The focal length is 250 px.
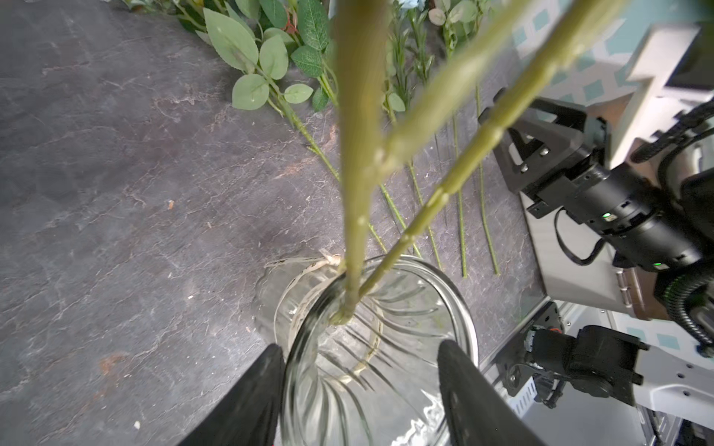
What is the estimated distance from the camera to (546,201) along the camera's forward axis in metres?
0.230

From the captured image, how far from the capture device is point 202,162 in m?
0.269

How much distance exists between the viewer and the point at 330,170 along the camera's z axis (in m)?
0.334

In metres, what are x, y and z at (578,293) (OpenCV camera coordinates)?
(0.408, 0.137, 0.467)

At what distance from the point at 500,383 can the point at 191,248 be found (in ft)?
1.687

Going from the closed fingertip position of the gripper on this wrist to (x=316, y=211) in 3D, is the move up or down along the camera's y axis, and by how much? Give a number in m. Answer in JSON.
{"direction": "up", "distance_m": 0.056}

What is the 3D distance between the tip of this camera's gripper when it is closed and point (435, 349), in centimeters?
6.1

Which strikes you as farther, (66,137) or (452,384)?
(66,137)

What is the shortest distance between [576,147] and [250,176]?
0.314 meters

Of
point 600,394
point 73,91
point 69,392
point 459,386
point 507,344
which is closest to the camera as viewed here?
point 459,386

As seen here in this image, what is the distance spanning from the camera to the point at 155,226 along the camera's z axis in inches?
9.65

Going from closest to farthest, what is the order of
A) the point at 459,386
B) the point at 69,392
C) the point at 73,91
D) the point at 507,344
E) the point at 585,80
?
the point at 459,386 < the point at 69,392 < the point at 73,91 < the point at 507,344 < the point at 585,80

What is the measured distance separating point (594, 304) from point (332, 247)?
49.0cm

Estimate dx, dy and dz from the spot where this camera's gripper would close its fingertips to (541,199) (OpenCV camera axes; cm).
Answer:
(16.9, -6.5, 13.7)

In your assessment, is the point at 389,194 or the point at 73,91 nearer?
the point at 73,91

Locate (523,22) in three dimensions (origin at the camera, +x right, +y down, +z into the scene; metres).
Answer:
(0.370, -0.413, 0.567)

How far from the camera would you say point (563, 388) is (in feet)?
1.643

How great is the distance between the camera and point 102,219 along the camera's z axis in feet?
0.749

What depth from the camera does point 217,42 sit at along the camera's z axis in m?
0.238

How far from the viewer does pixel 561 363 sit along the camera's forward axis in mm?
406

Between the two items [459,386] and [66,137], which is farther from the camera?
[66,137]

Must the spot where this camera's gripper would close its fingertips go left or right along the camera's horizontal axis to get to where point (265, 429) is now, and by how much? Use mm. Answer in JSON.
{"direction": "left", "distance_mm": 31}

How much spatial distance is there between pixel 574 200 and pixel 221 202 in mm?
348

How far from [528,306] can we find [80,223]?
0.655m

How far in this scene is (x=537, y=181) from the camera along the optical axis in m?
0.231

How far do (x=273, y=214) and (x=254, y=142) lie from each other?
8.2 centimetres

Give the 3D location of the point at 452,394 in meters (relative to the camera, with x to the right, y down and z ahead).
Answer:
(0.030, 0.055, 0.082)
